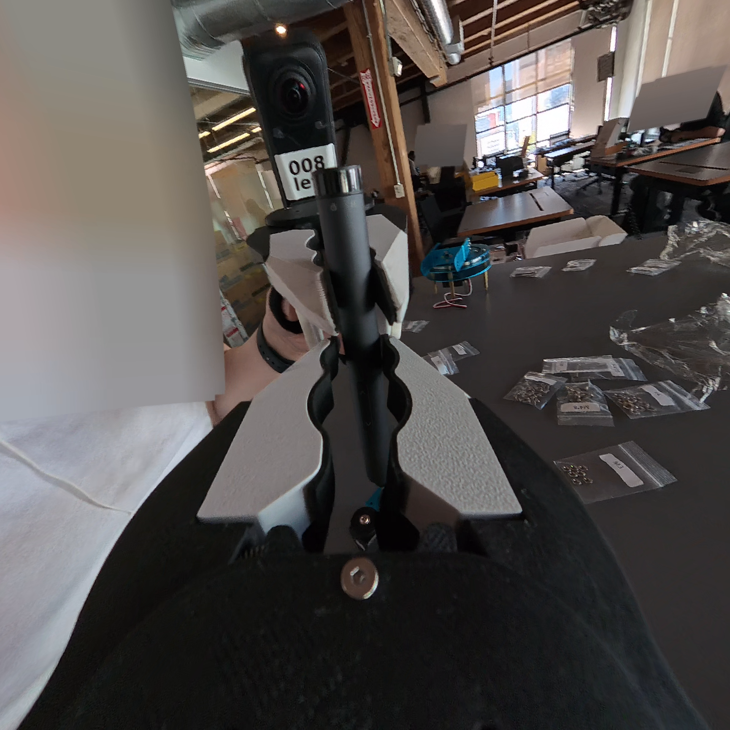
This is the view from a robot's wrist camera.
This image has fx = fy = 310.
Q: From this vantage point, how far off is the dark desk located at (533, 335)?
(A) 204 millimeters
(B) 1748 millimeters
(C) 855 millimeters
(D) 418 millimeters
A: (D)
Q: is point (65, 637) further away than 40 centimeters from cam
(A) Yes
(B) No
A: (B)
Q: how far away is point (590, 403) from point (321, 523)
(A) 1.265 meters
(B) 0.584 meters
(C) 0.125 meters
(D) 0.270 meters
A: (D)
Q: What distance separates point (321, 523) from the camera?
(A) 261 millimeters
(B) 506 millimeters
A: (A)
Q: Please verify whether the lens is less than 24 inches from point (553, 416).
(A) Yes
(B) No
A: (A)
